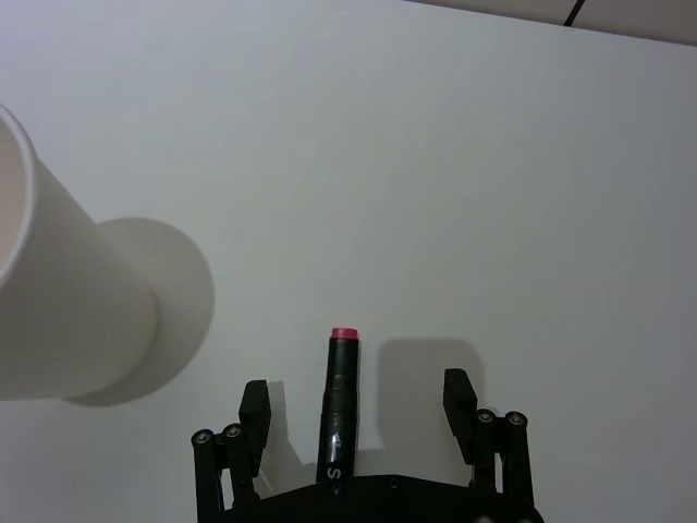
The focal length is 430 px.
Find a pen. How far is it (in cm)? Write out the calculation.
Position in the image: (339, 408)
Edges: (322, 404), (358, 407)
Apparent size = √((358 - 322)² + (407 - 404)²) = 36 px
Actual size ≈ 1.6 cm
Depth = focal length · actual size / apparent size = 430 · 1.6 / 36 = 19.1 cm
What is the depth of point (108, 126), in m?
0.252
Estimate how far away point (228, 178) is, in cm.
24.1
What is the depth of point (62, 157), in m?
0.243
